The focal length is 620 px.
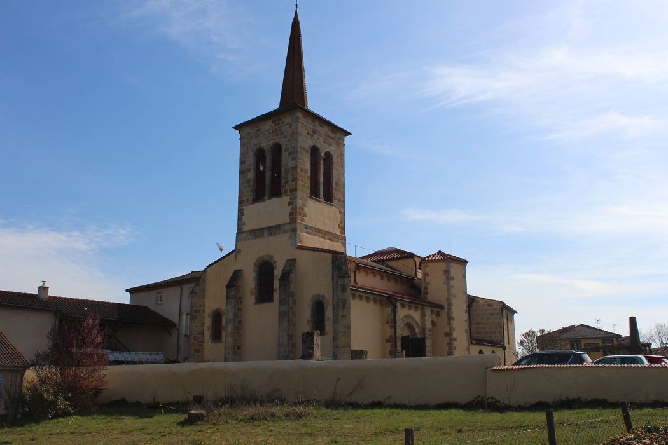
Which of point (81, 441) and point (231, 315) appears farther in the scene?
point (231, 315)

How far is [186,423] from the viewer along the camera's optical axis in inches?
637

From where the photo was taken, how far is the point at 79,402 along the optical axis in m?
20.7

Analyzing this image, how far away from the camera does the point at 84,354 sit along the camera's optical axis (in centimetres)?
2188

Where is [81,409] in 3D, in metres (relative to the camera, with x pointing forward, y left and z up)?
(20.81, 8.45, -6.24)

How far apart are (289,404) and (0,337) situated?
36.9 feet

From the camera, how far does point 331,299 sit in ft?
81.0

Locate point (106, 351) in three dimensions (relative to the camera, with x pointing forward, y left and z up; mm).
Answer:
(31516, 11506, -6550)

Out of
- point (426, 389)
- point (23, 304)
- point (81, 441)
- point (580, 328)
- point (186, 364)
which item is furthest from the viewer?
point (580, 328)

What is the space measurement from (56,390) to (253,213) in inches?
460

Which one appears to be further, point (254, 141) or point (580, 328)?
point (580, 328)

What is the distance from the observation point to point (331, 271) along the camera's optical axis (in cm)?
2495

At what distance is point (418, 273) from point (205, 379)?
46.5 ft

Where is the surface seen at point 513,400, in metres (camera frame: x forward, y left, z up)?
(15.62, -4.49, -4.48)

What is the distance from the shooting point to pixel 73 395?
2069 centimetres

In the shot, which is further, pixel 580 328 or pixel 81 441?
pixel 580 328

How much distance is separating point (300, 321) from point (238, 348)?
3.37 m

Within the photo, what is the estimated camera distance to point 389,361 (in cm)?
1800

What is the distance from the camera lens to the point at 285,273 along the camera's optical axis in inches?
1014

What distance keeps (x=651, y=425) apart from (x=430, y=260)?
1939 cm

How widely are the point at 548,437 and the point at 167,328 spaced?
32051 millimetres

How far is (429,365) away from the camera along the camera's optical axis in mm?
17344

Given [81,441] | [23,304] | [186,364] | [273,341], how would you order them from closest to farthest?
[81,441] < [186,364] < [273,341] < [23,304]
